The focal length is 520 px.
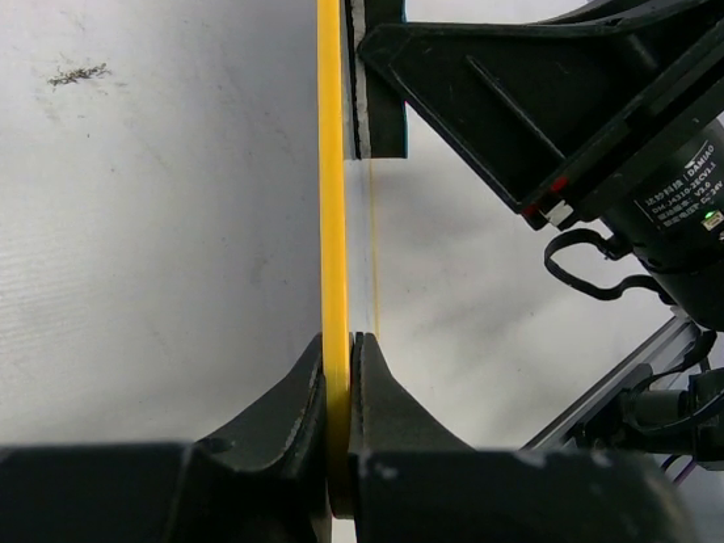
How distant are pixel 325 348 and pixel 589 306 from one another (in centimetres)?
49.3

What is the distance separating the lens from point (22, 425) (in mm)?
194

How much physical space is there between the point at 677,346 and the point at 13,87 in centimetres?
76.2

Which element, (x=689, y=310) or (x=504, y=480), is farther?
(x=689, y=310)

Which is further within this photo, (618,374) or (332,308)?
(618,374)

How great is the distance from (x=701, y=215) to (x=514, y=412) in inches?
9.81

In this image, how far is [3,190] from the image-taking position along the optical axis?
0.206 metres

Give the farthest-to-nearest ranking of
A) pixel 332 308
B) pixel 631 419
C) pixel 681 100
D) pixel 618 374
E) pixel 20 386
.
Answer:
pixel 618 374
pixel 631 419
pixel 20 386
pixel 681 100
pixel 332 308

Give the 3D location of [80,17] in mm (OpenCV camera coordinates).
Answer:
(-130, -118, 241)

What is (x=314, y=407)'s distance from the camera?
9.2 cm

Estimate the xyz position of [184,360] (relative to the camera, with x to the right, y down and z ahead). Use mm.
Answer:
(-83, 41, 241)

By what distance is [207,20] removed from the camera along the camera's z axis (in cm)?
28.8

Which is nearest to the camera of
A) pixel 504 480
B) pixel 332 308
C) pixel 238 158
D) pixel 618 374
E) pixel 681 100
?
pixel 504 480

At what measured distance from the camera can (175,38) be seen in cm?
27.2

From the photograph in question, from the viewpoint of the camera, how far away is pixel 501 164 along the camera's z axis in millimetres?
189

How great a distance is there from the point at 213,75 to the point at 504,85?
0.172 metres

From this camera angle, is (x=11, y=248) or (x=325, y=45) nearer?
(x=325, y=45)

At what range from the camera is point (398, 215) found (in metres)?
0.362

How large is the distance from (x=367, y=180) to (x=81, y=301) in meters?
0.193

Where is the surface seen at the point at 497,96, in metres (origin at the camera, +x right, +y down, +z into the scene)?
(0.047, -0.061, 0.180)

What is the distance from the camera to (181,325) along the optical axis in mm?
244

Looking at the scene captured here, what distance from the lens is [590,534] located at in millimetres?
30

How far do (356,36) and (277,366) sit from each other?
6.58 inches
